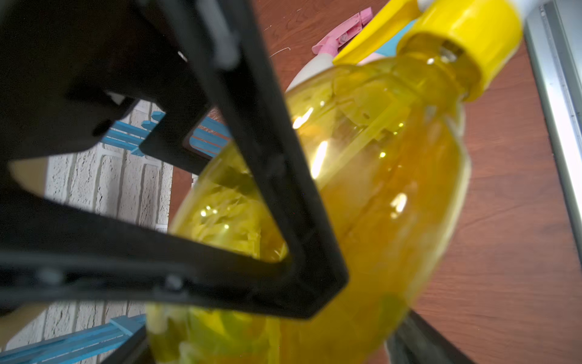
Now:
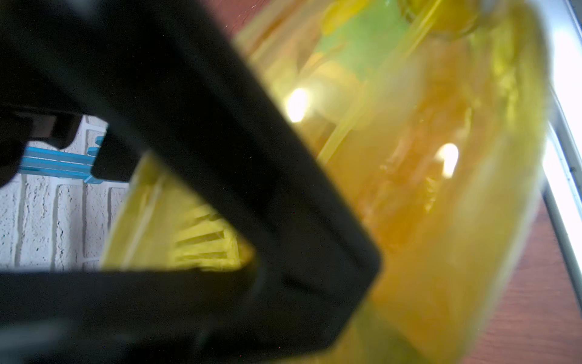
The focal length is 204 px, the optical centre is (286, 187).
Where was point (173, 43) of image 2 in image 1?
moved
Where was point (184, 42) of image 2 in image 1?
moved
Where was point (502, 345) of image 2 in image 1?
[512, 344]
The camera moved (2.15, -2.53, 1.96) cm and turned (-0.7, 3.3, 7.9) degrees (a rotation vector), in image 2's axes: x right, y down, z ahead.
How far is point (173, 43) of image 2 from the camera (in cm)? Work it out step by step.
Same point in image 1: it moved, so can't triangulate
Depth ≈ 2.6 cm
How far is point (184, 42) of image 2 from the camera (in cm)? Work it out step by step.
Same point in image 1: it moved, so can't triangulate
Depth ≈ 2.7 cm
